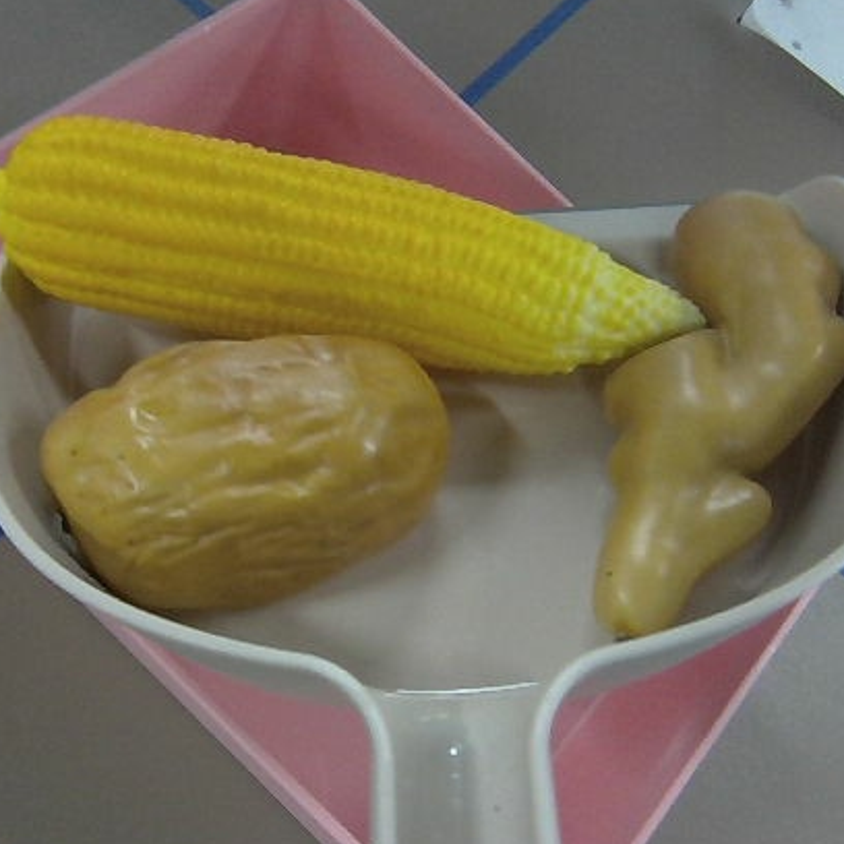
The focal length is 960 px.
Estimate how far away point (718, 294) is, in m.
0.217
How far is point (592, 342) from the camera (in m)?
0.207
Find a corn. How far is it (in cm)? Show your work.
Location: (220, 236)
Opposite edges: (282, 332), (318, 159)
Span in pixels = √((318 − 282)² + (332 − 159)²) = 177 px
True span ≈ 3.6 cm
Distance from the camera = focal length × true span ÷ span in pixels = 960 × 3.6 ÷ 177 = 19.5 cm
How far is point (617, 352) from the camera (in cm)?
21.4
